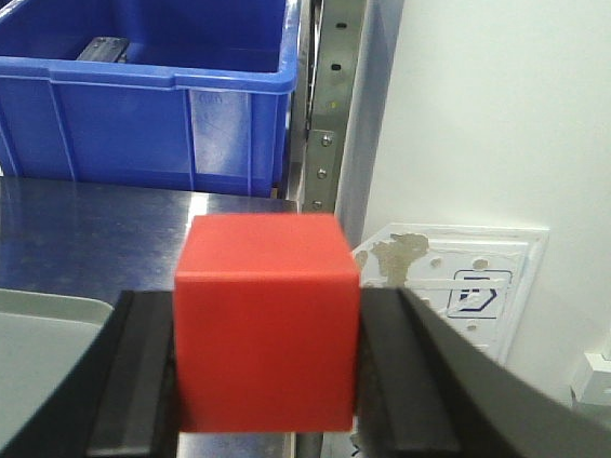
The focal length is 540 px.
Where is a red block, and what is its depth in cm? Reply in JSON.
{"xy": [267, 322], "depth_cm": 10.0}
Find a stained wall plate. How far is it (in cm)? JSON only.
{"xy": [460, 285], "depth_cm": 87.2}
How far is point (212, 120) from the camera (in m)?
0.55
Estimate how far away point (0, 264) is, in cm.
46.7
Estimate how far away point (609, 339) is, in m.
0.92
